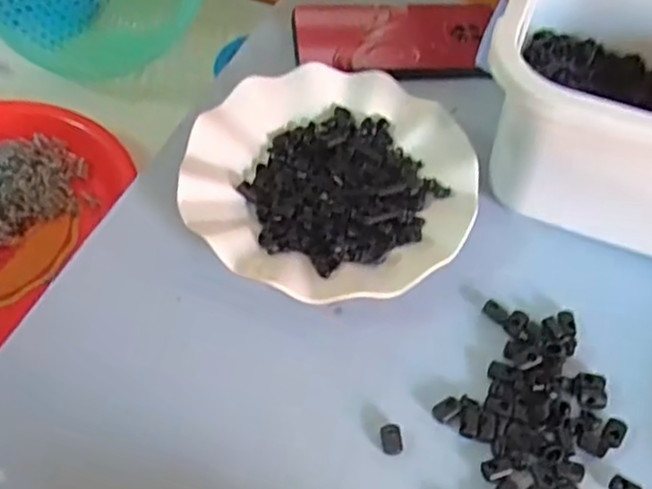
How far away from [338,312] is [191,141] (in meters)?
0.15

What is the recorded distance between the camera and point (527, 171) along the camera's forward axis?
0.42m

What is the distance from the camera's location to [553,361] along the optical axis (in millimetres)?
390

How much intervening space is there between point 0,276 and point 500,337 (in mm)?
345

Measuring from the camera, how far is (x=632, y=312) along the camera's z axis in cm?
42.1

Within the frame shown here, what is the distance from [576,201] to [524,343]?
0.313 ft

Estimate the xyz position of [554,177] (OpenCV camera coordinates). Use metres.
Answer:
(0.137, -0.040, 0.412)

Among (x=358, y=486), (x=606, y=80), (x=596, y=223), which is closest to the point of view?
(x=358, y=486)

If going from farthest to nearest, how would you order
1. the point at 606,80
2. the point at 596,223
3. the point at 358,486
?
the point at 606,80
the point at 596,223
the point at 358,486

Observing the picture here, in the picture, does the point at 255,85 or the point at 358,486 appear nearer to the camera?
the point at 358,486

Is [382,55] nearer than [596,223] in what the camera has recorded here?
No

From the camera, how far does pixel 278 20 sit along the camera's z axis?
54.0 cm

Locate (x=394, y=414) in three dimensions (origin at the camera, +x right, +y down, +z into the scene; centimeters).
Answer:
(3.7, 9.2, 37.7)

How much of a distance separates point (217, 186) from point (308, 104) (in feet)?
0.31

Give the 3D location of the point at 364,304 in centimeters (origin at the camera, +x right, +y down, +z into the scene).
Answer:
(2.3, 3.6, 41.3)

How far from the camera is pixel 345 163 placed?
1.507 feet

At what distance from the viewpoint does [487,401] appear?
0.38 m

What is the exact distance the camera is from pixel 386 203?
440mm

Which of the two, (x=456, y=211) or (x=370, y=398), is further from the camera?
(x=456, y=211)

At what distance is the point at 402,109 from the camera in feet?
1.57

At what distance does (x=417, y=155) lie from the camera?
18.39 inches

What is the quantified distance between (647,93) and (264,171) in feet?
0.92

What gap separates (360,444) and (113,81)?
0.40 meters
